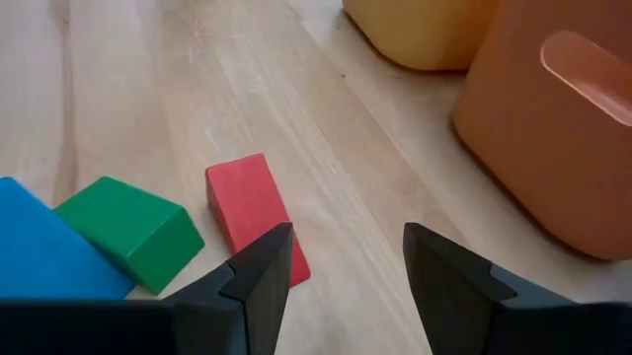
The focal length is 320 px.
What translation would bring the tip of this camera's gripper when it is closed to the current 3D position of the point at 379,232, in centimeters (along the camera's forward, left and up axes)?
(6.7, -2.3, -1.1)

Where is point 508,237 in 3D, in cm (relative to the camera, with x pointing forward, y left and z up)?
(19.4, -11.5, -3.5)

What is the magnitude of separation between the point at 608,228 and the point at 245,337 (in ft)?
0.637

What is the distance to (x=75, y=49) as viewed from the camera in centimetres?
21.8

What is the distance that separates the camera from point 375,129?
23.2cm

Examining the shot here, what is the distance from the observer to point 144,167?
0.560 feet

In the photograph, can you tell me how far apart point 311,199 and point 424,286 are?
100 millimetres

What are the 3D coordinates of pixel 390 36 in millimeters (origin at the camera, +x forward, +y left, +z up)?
(280, -62, 124)

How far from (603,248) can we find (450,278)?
160 millimetres

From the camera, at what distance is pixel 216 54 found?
24.9 centimetres

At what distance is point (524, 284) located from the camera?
0.065 meters

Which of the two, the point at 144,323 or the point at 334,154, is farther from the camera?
the point at 334,154

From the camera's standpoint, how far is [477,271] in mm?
70

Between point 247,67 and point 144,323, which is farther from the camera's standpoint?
point 247,67

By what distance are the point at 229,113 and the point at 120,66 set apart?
0.084 meters

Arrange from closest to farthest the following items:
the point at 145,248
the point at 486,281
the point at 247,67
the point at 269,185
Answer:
the point at 486,281 → the point at 145,248 → the point at 269,185 → the point at 247,67

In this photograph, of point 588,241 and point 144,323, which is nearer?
point 144,323

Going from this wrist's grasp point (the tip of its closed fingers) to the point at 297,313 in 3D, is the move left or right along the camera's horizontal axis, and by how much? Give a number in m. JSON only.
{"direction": "left", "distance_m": 0.020}

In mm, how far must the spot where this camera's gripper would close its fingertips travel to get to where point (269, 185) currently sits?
59

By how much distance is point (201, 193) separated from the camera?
6.62 inches

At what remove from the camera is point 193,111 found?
0.205m

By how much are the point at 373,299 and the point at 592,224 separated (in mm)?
126

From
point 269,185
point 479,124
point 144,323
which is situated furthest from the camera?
point 479,124

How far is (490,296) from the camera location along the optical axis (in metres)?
0.060

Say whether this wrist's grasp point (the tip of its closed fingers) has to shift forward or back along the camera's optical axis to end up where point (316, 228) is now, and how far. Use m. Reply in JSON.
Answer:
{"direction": "forward", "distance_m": 0.060}

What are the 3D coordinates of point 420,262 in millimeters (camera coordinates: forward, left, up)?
(90, -29, -24)

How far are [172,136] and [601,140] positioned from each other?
226mm
